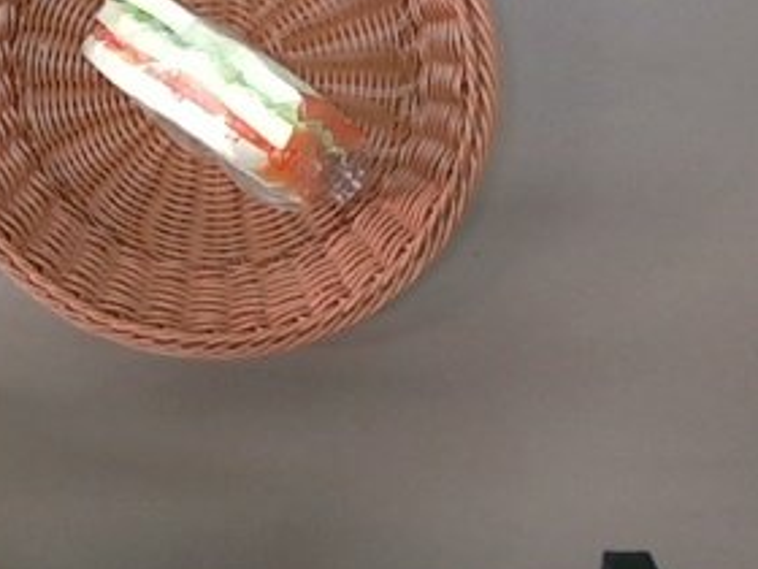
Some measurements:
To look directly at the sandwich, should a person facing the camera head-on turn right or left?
Right.
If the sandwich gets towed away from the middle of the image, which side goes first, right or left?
Left.
